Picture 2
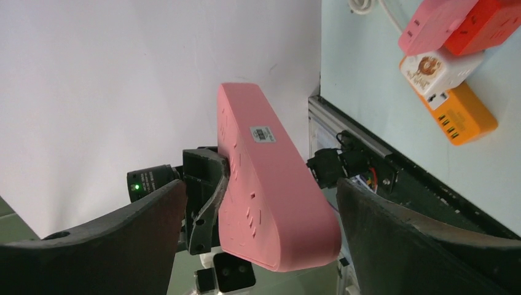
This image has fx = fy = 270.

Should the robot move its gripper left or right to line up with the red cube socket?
right
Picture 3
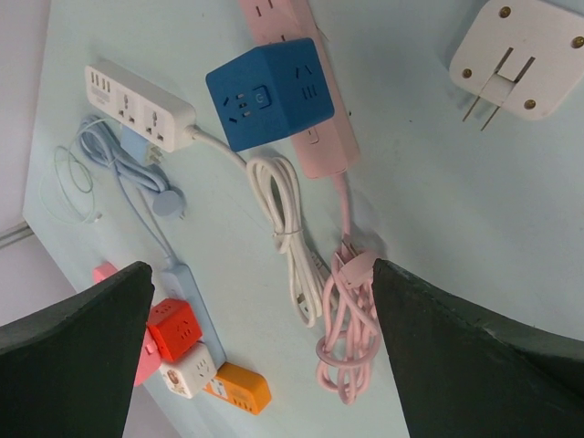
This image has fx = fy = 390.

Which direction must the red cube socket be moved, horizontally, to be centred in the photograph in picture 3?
right
